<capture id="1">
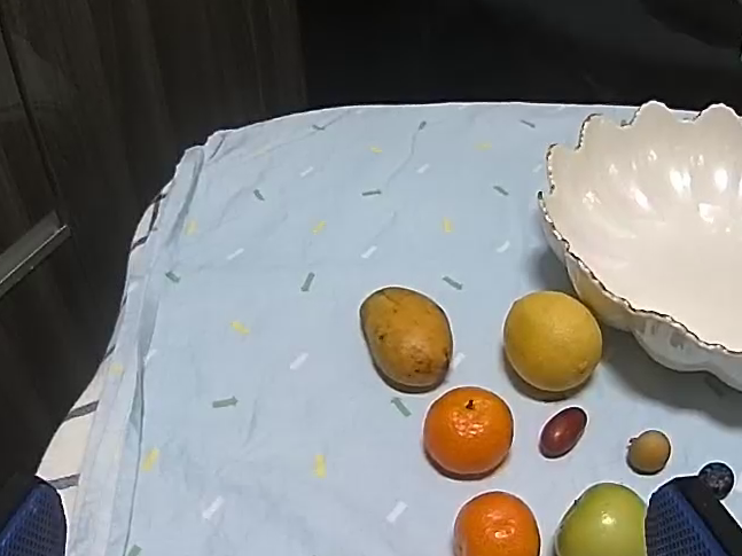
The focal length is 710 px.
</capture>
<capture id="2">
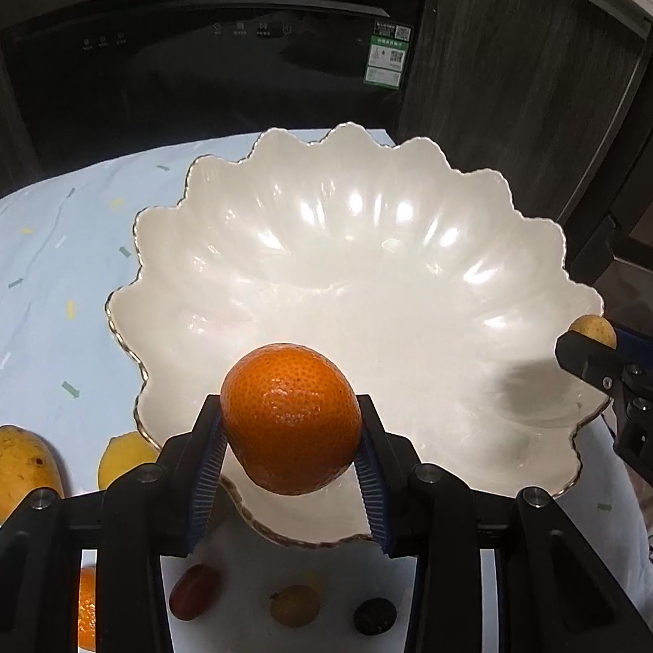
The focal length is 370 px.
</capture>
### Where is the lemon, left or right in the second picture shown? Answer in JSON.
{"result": "left"}

